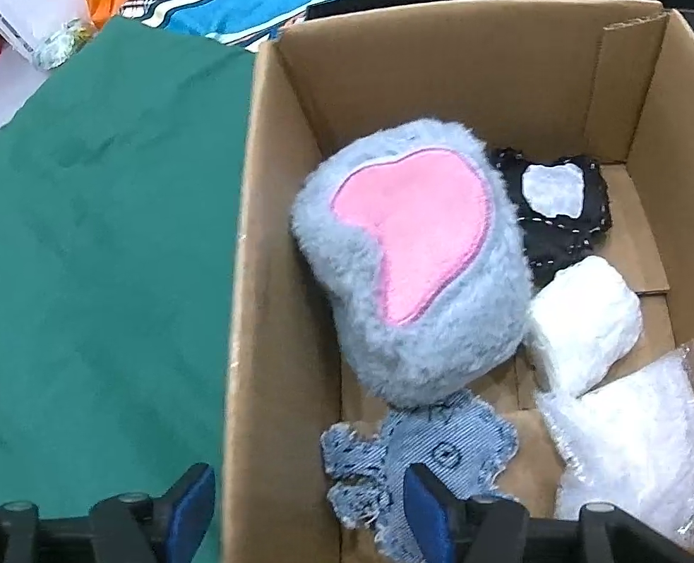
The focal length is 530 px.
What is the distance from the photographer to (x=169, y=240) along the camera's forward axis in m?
0.28

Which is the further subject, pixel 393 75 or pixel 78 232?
pixel 78 232

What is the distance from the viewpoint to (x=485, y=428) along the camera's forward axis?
166 mm

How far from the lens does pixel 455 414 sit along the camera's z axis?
0.17 meters

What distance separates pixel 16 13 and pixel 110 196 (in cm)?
117.4

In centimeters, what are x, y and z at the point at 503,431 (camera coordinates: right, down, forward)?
(5.3, 4.9, 16.5)

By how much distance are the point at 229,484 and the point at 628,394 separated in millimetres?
125

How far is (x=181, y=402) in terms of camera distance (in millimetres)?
235

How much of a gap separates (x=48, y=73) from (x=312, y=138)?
1171mm

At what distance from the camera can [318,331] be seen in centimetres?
17.7

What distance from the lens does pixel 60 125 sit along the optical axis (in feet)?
1.20

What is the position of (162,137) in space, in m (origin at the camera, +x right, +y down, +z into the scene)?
(-0.118, -0.097, 0.321)

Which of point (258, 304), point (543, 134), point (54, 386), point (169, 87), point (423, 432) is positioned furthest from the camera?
point (169, 87)

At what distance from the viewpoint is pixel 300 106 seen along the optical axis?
0.20 meters

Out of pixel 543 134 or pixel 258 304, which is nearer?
pixel 258 304

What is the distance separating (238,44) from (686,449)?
0.35 m

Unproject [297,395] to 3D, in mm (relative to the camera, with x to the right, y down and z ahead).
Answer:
(-14, 33, 152)

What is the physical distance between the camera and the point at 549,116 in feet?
0.66

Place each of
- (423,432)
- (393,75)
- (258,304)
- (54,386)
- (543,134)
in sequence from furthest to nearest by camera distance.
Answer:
(54,386) > (543,134) > (393,75) > (423,432) > (258,304)

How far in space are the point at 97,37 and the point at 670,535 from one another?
1.756 feet

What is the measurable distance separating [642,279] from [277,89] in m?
0.16

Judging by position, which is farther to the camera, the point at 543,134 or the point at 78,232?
the point at 78,232

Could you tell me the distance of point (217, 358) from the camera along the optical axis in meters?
0.24
